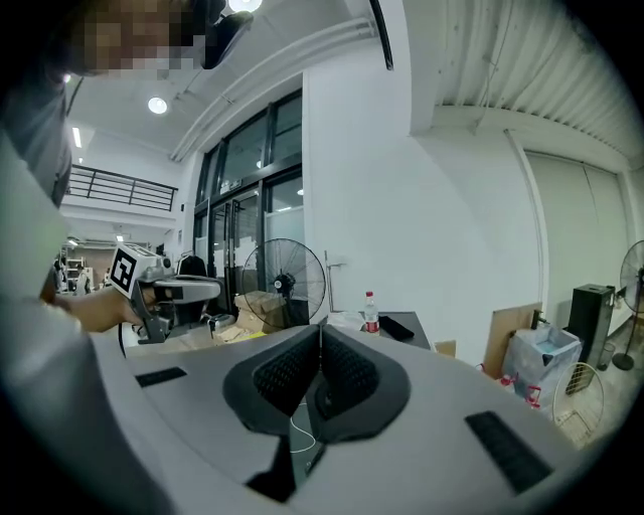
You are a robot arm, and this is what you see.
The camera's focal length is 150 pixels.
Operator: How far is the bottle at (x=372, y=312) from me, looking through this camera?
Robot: 0.655 m
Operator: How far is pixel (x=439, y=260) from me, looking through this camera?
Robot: 1.036 m
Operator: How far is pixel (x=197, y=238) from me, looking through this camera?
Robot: 3.212 m
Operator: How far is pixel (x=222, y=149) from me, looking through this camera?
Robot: 2.938 m
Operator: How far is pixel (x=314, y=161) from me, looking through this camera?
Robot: 1.498 m
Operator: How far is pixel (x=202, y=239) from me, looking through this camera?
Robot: 3.076 m
